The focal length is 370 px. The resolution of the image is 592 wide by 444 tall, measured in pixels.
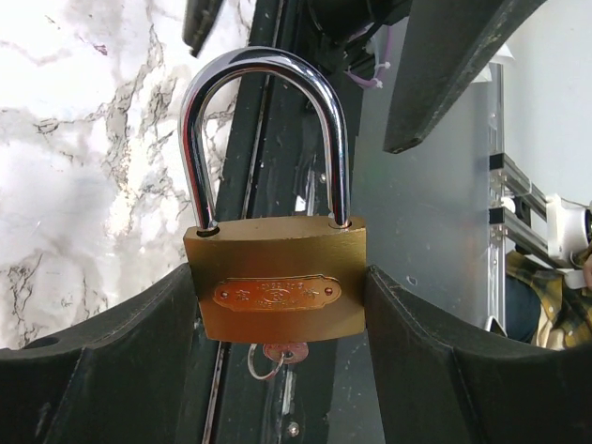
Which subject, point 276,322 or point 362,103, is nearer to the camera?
point 276,322

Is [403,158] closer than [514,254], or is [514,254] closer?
[403,158]

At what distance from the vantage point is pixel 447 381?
2.52 inches

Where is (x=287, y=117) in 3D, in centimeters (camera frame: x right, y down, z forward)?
(-0.8, -10.3, 36.5)

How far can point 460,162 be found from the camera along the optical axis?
0.62 meters

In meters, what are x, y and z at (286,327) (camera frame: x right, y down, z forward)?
(-0.004, 0.041, 0.144)

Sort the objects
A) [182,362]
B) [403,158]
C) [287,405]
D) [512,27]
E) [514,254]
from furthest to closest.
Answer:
[514,254] → [403,158] → [287,405] → [182,362] → [512,27]

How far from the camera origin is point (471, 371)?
0.183 ft

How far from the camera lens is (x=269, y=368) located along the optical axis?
1.036 feet

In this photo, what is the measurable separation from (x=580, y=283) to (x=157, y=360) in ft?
3.29

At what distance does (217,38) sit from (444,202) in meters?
0.40

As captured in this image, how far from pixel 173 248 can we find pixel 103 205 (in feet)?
0.18

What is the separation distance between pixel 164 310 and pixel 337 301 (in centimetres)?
6.4

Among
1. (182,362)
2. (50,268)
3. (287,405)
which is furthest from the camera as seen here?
(287,405)

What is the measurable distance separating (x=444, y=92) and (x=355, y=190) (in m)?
0.32

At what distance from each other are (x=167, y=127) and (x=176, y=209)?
6.3cm

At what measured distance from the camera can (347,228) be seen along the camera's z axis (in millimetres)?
130

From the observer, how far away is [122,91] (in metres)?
0.26

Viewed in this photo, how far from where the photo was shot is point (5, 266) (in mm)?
204

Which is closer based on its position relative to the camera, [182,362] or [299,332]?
[182,362]

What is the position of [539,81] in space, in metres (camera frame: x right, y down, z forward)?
(1.432, -0.826, 2.140)

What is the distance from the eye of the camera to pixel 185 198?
28.2 centimetres

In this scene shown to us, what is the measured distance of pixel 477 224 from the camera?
63.7 cm
